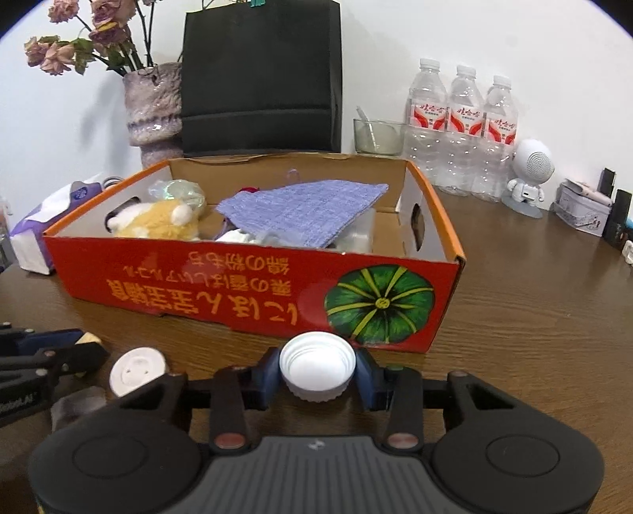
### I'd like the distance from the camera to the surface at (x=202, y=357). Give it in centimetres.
Its depth is about 17.4 cm.

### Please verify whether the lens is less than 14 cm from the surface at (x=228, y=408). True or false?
true

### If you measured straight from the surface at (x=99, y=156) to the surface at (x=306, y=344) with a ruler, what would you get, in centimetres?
roughly 82.5 cm

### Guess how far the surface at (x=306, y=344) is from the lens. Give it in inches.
Depth: 5.8 in.

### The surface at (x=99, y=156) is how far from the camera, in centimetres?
I'd say 58.0 cm.

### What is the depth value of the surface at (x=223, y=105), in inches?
About 14.9 in from the camera.

